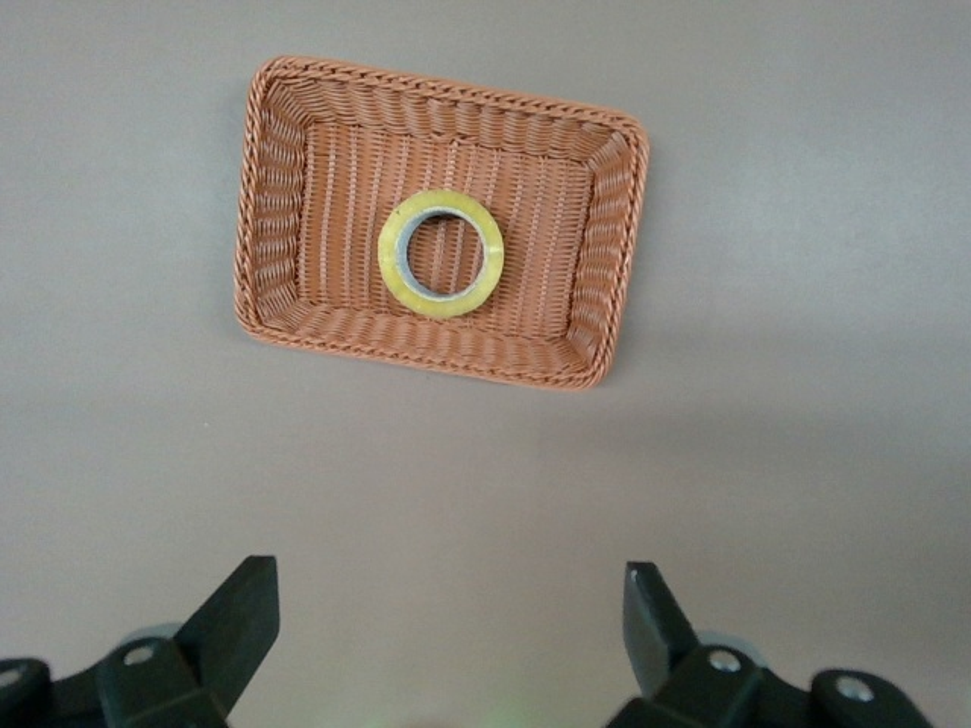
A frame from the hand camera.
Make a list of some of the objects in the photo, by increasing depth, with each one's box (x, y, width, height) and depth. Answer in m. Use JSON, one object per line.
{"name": "yellow tape roll", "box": [378, 190, 126, 128], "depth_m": 0.524}
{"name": "brown wicker basket", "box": [235, 58, 413, 330], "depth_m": 0.553}

